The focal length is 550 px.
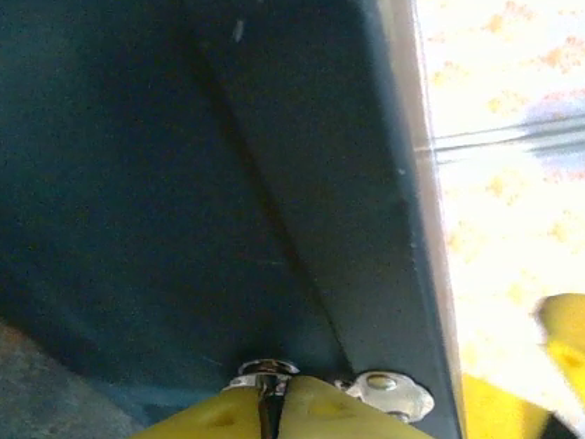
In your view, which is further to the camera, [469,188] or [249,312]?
[469,188]

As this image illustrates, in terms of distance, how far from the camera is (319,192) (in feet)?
0.216

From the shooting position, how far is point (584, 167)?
70.4cm

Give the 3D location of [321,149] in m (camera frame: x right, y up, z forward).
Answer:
(0.003, 0.008, 0.061)

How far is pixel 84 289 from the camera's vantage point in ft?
0.284

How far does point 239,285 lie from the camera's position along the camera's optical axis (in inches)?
3.23

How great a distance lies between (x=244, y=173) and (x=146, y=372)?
0.061 meters

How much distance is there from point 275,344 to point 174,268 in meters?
0.025

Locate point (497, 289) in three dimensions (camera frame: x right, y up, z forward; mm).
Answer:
(249, -85, 682)

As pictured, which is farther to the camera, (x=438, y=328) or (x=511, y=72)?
(x=511, y=72)

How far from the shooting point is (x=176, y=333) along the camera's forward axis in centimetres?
9.5

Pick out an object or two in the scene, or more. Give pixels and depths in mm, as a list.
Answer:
- padlock (390, 392): 101 mm
- key (267, 369): 99 mm

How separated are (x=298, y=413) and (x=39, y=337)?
0.053 meters

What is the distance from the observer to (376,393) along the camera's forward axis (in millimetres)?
101

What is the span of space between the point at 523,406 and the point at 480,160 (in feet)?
1.814

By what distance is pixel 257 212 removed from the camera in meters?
0.069

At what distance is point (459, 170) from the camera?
2.472 ft
